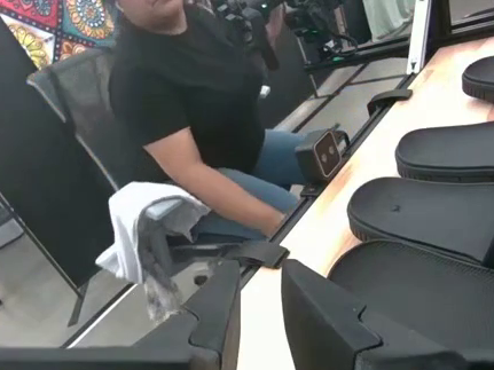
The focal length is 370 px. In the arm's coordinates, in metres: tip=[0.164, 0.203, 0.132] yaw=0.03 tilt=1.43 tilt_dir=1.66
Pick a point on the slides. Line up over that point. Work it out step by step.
Slides: at (454, 206)
Spot straight below the gripper: below the picture
Error right in the picture ≈ 0.131 m
Error up in the picture ≈ 0.160 m
Picture right, in the arm's axes = (cos(yaw), sin(yaw)) = (cos(0.03), sin(0.03)) = (1.000, 0.030)
Picture up, in the arm's axes = (-sin(yaw), cos(yaw)) = (-0.030, 1.000)
Move = error right × picture right + error up × picture up = 0.131 × (1.000, 0.030) + 0.160 × (-0.030, 1.000) = (0.126, 0.164) m
Target = tip + move = (0.164, 0.203) + (0.126, 0.164) = (0.290, 0.367) m
Length of the move = √(0.126² + 0.164²) = 0.207 m
Lined up already (within 0.02 m)? 0.207 ≥ 0.02, so no
